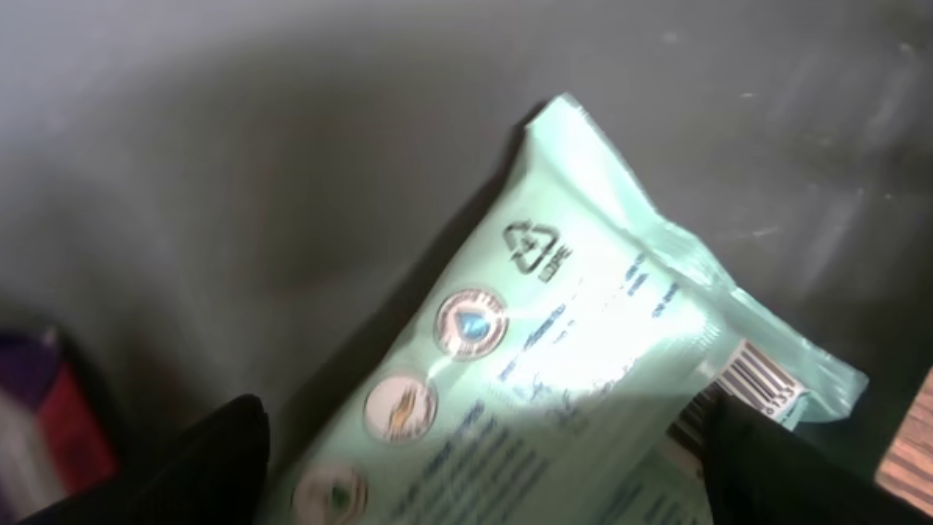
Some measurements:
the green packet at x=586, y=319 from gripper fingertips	2.9 centimeters
